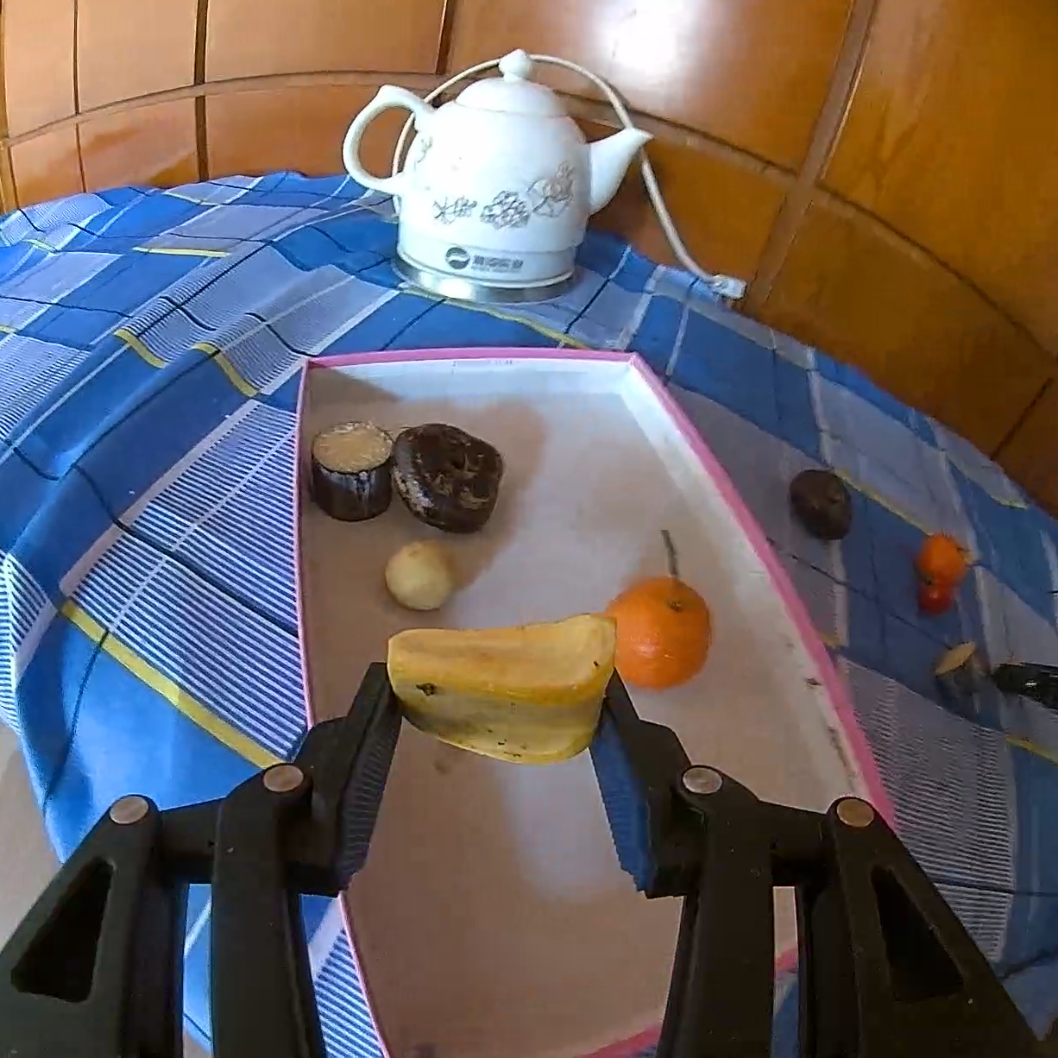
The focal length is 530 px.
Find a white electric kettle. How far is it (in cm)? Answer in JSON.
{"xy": [500, 183], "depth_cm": 30.2}
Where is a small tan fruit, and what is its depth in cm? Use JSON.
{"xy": [418, 576], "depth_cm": 18.6}
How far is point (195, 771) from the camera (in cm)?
14.9
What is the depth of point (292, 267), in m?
0.362
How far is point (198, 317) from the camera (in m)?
0.307
